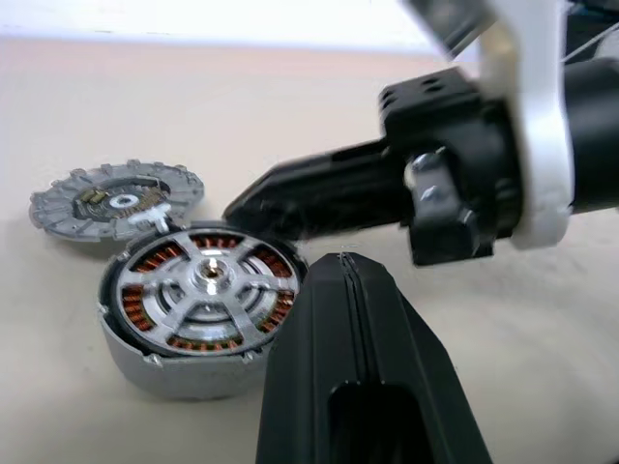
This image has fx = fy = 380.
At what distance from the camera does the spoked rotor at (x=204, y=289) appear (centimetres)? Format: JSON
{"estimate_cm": 16.8}
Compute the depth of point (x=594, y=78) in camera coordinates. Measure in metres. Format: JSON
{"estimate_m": 0.115}
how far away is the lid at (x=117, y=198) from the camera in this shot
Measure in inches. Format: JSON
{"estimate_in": 9.0}
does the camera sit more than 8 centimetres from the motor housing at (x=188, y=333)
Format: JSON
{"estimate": true}
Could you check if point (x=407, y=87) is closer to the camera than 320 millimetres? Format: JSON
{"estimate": true}
